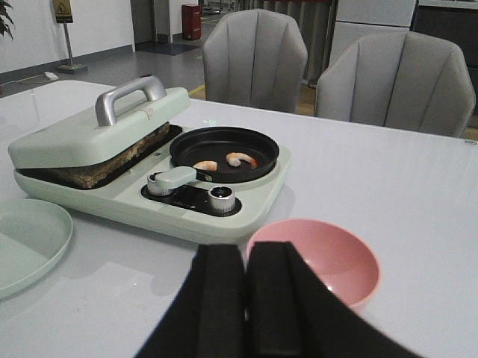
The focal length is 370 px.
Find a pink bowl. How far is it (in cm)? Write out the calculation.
Pixel: (339, 257)
Edge pixels: (263, 227), (378, 284)
Span in the image = √((378 - 263)² + (284 - 227)²) = 128 px
True span ≈ 12.8 cm
Depth = focal length · true span / span in the image = 370 · 12.8 / 128 = 37.0 cm
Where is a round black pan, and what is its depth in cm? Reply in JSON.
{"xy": [211, 143], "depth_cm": 60.9}
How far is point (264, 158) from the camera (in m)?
0.565
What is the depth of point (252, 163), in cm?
54.4
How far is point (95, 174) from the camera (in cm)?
47.2
